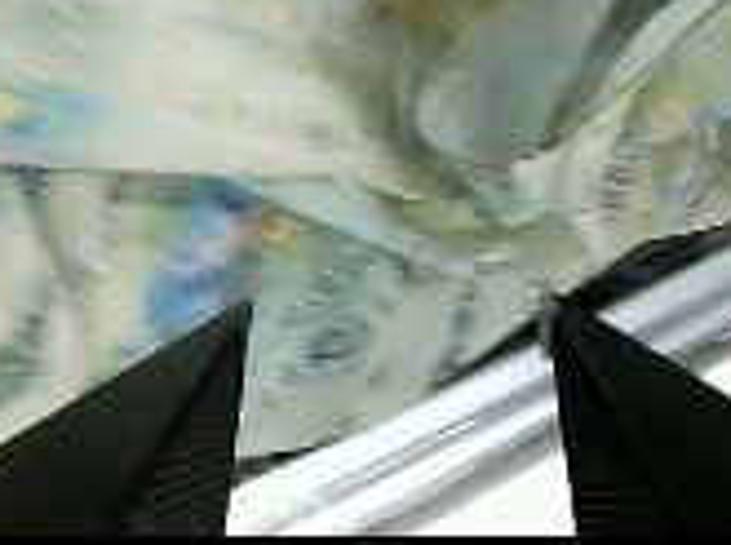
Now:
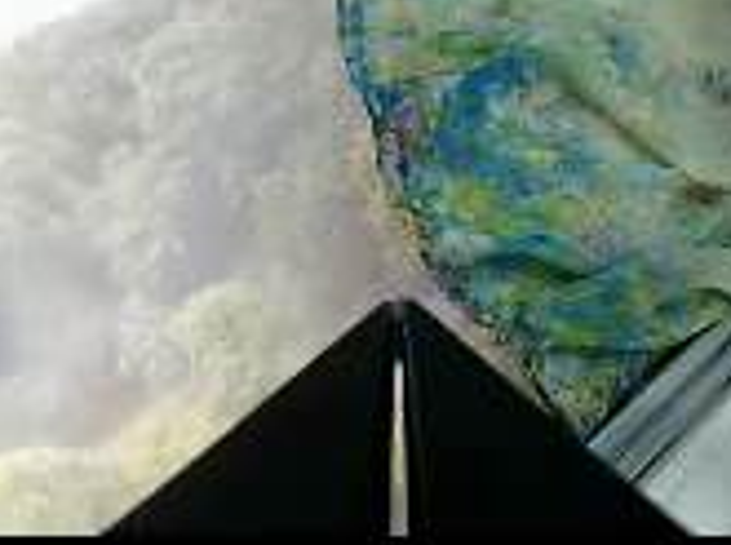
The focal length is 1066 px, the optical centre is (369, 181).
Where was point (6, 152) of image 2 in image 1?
out of view
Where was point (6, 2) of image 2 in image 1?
out of view
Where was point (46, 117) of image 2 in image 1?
out of view
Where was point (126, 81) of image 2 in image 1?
out of view
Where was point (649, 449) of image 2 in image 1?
out of view
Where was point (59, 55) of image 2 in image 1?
out of view
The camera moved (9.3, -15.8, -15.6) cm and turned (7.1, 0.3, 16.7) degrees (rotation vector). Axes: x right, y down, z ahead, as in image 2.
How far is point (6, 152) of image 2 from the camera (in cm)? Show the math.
In image 1: out of view, so can't triangulate
Depth: about 54.5 cm
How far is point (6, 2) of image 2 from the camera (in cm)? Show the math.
In image 1: out of view, so can't triangulate
Depth: about 56.6 cm
